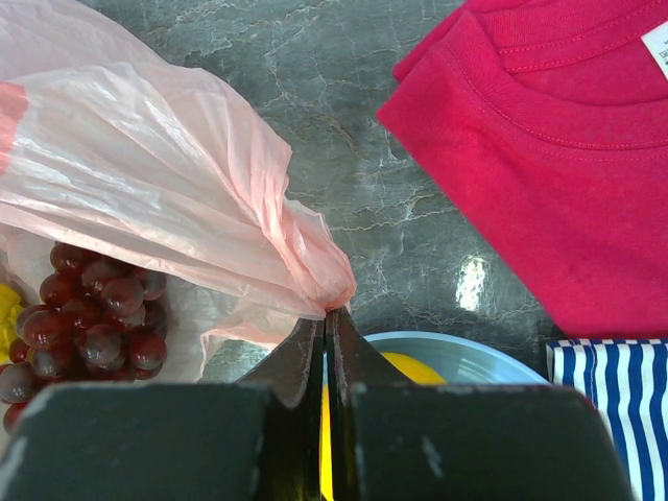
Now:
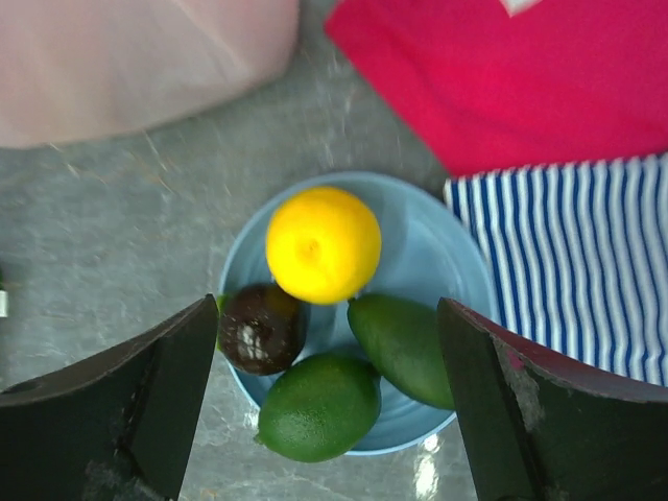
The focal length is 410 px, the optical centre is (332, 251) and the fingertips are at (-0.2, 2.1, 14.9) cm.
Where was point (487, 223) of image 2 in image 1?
[614, 405]
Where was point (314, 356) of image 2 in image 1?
out of view
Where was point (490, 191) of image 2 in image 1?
[621, 366]
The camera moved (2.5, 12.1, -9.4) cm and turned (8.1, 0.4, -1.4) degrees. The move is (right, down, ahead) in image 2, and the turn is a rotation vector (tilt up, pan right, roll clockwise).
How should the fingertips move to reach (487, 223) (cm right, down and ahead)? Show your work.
Same point in image 1: (614, 405)
Lens distortion: small
Without the rotation = (614, 405) rotated by (-8.1, -0.4, 1.4) degrees = (624, 482)
Parallax in y = 482 - 223 = 259 px
Pixels from centre = 482 - 251 = 231 px
Depth = (focal length · move down - pixels from centre · move ahead) / parallax = (410 · 12.1 - 231 · (-9.4)) / 259 = (4961 - (-2171.4)) / 259 = 7132.4 / 259 = 27.5 cm
Right of the camera = (x - centre x) · depth / focal length = (487 - 332) · 27.5 / 410 = 10.4 cm
Down from the camera = (y - centre y) · depth / focal length = (223 - 251) · 27.5 / 410 = -1.9 cm
From the fingertips = (right, down, depth) - fingertips = (10.4, -1.9, 27.5) - (-0.2, 2.1, 14.9) = (10.6, -4.0, 12.6) cm
Would the fingertips close on that exact spot? no
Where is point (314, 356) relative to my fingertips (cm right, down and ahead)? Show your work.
Same point in image 1: out of view, so can't triangulate
Depth by eye ≈ 28.3 cm
Right of the camera = (x - centre x) · depth / focal length = (314 - 332) · 28.3 / 410 = -1.2 cm
Down from the camera = (y - centre y) · depth / focal length = (356 - 251) · 28.3 / 410 = 7.2 cm
From the fingertips = (right, down, depth) - fingertips = (-1.2, 7.2, 28.3) - (-0.2, 2.1, 14.9) = (-1.0, 5.1, 13.4) cm
Would the fingertips close on that exact spot? no
